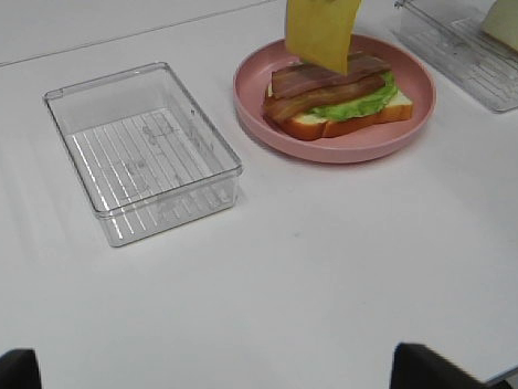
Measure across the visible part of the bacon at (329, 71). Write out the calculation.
Actual span ~ 12.3 cm
Opposite edges: (272, 85), (383, 59)
Span in pixels = sqrt((383 - 272)**2 + (85 - 59)**2) = 114 px
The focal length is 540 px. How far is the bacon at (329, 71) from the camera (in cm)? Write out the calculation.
Depth = focal length * actual span / span in pixels = 540 * 12.3 / 114 = 58.3 cm
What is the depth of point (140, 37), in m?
0.709
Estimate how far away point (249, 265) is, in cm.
45.9
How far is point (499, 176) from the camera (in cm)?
52.2
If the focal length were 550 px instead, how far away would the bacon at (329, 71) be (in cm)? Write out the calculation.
Depth = focal length * actual span / span in pixels = 550 * 12.3 / 114 = 59.3 cm
